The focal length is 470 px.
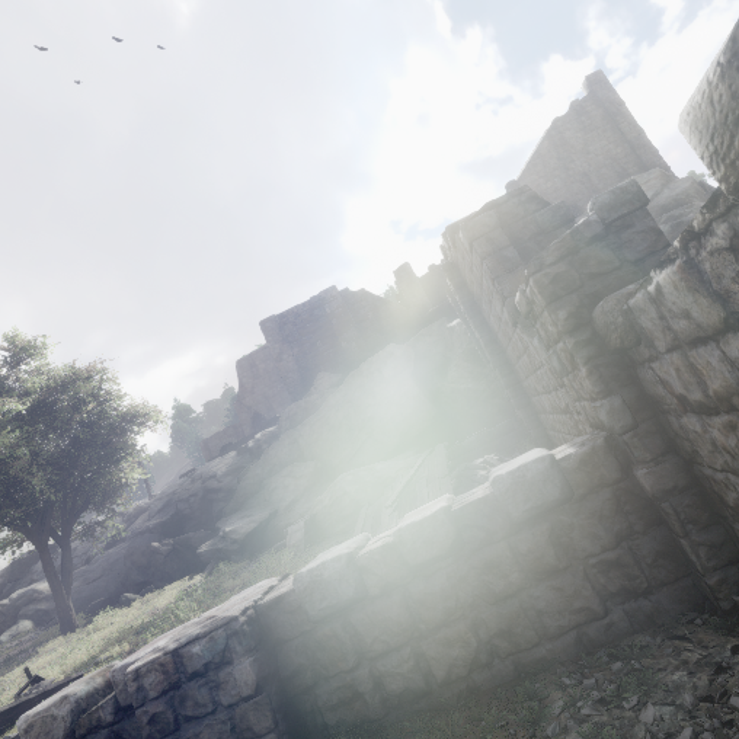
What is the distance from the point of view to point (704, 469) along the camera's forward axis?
11.8 ft

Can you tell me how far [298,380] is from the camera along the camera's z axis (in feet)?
106

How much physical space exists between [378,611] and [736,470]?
3.41 metres

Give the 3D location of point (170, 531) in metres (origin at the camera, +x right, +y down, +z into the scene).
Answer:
(-11.97, 9.74, 30.41)

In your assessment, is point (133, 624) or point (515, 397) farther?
point (133, 624)

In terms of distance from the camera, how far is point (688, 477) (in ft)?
12.9

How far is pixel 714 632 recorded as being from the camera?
12.5ft

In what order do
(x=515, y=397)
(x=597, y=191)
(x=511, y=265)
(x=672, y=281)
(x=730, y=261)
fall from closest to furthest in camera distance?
(x=730, y=261) → (x=672, y=281) → (x=511, y=265) → (x=515, y=397) → (x=597, y=191)

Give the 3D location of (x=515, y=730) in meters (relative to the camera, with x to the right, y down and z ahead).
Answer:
(1.16, 2.81, 3.80)

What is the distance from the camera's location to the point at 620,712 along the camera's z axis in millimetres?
3485

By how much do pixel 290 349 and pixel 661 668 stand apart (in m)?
30.2

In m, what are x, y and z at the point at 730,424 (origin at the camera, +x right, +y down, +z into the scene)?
(2.28, 0.34, 2.80)

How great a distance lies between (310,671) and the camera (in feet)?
16.1

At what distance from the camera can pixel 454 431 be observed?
78.6 ft

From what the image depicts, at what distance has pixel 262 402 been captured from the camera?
49.7m

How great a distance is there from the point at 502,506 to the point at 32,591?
39082 mm

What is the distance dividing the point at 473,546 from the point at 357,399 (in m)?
22.1

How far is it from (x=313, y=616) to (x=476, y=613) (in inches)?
63.4

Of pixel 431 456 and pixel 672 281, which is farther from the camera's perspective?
pixel 431 456

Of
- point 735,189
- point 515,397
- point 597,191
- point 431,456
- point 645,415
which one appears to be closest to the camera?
point 735,189

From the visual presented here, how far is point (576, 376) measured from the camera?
4624 millimetres

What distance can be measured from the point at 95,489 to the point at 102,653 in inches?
507

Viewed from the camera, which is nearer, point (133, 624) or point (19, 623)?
point (133, 624)
